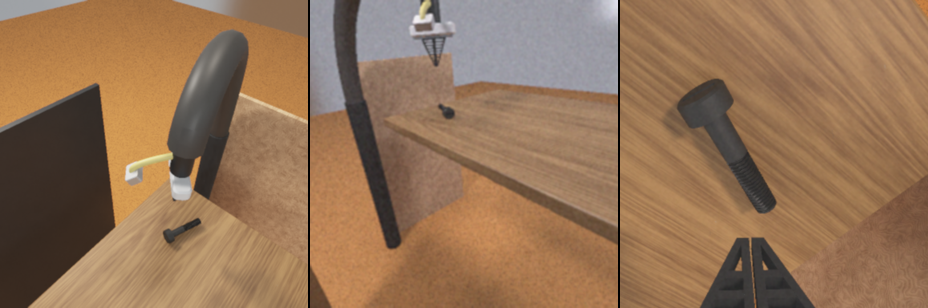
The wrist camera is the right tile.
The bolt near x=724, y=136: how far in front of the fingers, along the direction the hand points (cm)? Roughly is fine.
13 cm

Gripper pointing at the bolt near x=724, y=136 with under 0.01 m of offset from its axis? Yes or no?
no

